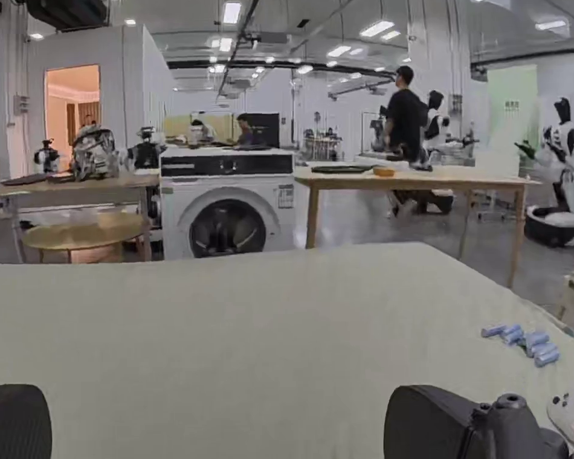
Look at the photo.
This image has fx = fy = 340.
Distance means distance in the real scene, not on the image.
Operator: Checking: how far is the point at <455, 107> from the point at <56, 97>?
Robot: It comes to 767.4 centimetres.
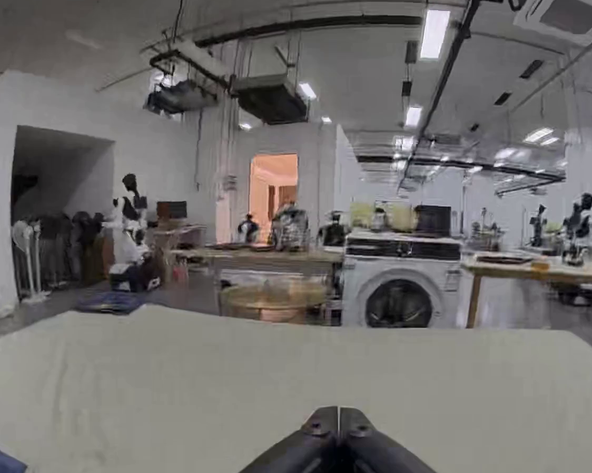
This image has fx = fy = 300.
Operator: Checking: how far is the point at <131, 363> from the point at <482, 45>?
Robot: It comes to 793.8 centimetres.
